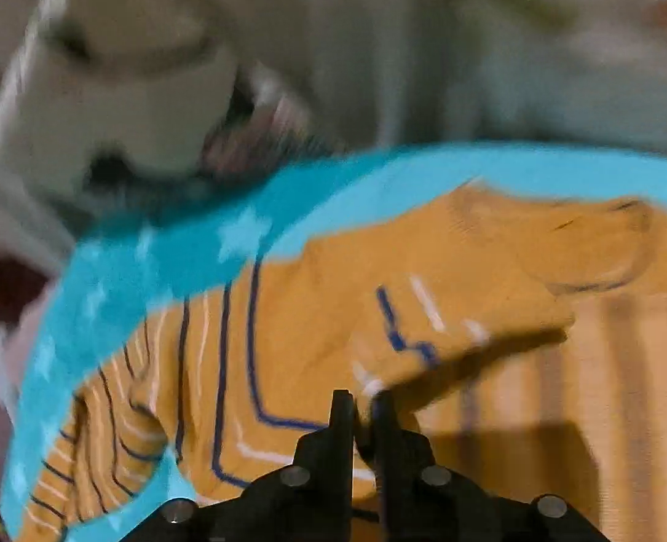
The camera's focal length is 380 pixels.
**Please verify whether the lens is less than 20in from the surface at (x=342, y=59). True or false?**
True

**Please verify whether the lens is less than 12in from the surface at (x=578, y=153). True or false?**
True

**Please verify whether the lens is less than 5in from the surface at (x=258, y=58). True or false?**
False

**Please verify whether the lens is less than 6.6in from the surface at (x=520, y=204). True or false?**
False

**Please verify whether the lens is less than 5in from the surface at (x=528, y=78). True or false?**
False

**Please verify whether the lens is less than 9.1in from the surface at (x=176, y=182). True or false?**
False

